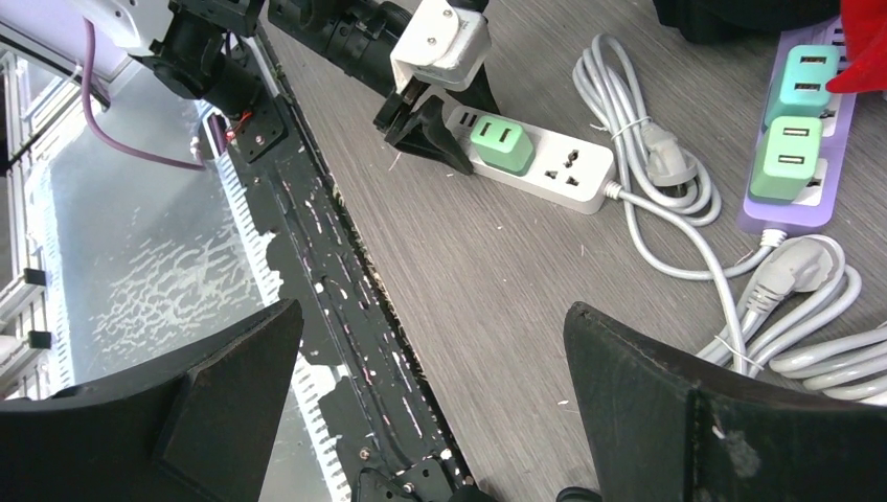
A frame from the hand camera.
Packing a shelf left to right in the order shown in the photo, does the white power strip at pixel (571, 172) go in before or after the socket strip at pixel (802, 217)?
before
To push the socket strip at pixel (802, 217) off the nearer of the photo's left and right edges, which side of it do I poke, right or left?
left
